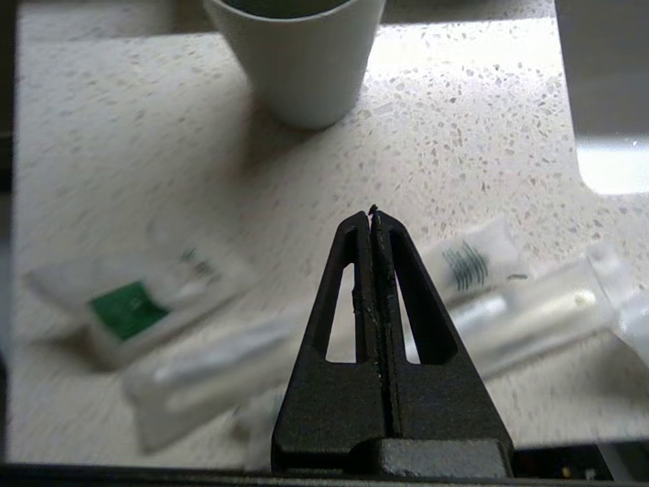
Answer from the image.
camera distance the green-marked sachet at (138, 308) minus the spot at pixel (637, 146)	-7.0 inches.
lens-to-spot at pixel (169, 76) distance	10.1 inches.
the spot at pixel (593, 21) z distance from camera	16.4 inches.
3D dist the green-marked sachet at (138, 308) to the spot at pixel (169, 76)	5.3 inches.
